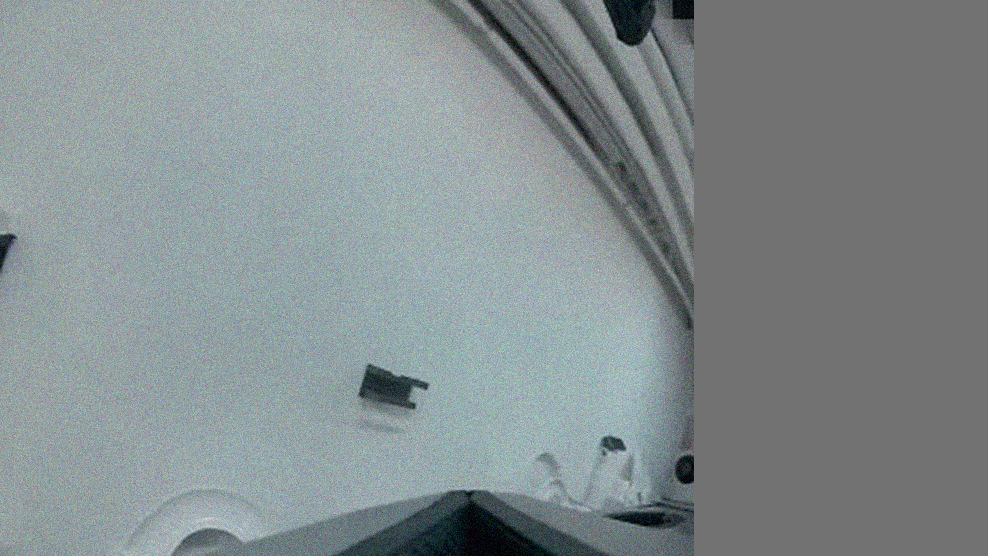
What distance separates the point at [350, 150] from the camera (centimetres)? 95.3
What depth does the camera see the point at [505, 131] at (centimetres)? 120.6
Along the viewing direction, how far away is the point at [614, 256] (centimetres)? 149.1
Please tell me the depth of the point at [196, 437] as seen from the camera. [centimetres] 74.1
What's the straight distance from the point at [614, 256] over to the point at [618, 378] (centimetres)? 79.2
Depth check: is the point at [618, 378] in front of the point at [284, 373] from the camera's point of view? no
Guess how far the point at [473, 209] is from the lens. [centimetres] 109.9
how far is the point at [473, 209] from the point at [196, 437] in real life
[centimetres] 108.8
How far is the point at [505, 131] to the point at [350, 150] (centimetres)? 72.0
